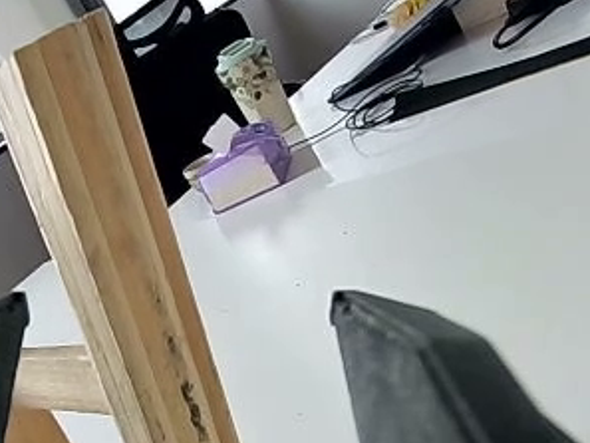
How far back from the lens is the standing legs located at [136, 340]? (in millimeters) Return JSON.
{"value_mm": 172}
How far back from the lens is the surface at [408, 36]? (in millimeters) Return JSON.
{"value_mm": 901}
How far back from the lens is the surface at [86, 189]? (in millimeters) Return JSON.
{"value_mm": 159}
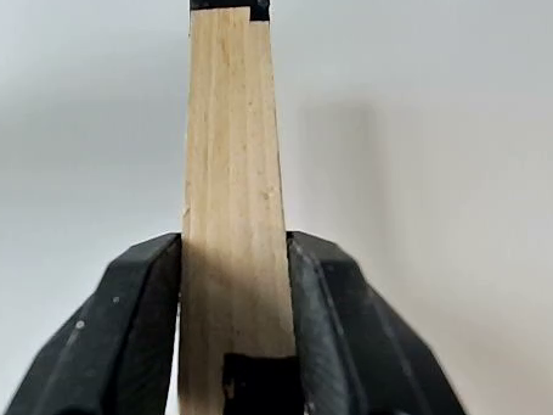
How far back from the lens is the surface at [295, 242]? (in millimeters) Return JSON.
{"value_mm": 88}
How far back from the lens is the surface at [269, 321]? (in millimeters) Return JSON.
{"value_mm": 86}
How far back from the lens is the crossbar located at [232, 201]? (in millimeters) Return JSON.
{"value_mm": 100}
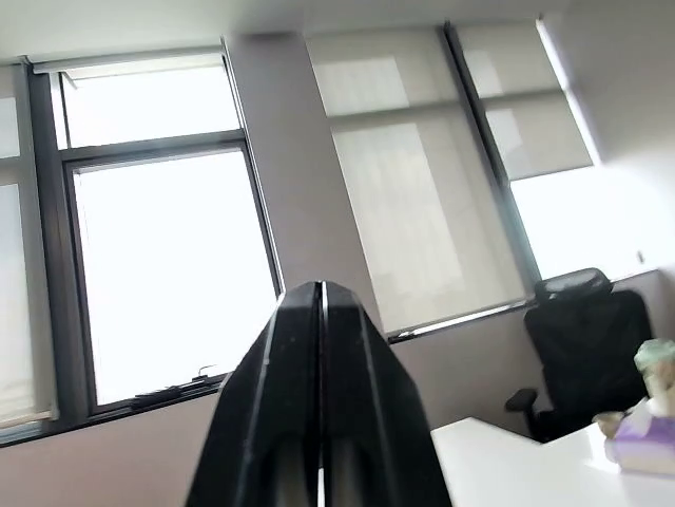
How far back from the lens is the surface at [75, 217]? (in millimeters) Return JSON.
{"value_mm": 1517}
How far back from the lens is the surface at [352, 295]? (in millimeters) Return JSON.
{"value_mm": 81}
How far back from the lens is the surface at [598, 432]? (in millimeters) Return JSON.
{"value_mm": 753}
